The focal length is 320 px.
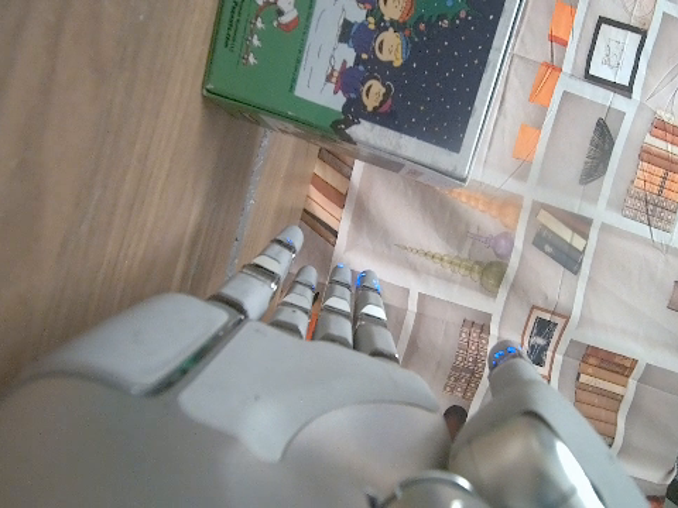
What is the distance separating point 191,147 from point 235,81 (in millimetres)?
41

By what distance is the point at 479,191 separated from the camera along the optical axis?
0.53 metres

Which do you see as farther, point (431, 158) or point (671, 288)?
point (671, 288)

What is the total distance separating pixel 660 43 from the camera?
1.649ft

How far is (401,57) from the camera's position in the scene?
0.17 metres

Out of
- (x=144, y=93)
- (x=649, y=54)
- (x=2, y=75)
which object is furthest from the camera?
(x=649, y=54)

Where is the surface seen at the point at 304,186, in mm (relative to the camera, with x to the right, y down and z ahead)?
(-51, -97, 512)

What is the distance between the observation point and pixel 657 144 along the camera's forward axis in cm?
50.9

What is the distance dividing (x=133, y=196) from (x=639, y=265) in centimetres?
74.2

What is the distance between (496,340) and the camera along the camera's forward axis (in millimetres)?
541

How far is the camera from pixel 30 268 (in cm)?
11.7

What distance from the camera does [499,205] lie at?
0.53m

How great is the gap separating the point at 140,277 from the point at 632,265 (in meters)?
0.73

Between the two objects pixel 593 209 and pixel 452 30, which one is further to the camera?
pixel 593 209

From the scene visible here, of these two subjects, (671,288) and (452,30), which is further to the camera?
(671,288)

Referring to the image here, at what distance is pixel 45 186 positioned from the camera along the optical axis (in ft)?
0.38

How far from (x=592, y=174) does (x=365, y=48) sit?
0.56 meters

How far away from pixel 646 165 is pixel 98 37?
752 millimetres

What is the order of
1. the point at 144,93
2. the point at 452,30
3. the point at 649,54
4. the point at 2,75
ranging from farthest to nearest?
1. the point at 649,54
2. the point at 452,30
3. the point at 144,93
4. the point at 2,75

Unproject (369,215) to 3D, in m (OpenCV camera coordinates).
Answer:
(0.056, -0.062, 0.550)

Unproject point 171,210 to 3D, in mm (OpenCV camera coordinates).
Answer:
(-89, -21, 184)

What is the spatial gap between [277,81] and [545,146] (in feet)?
1.77

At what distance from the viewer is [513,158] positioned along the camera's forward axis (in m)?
0.53
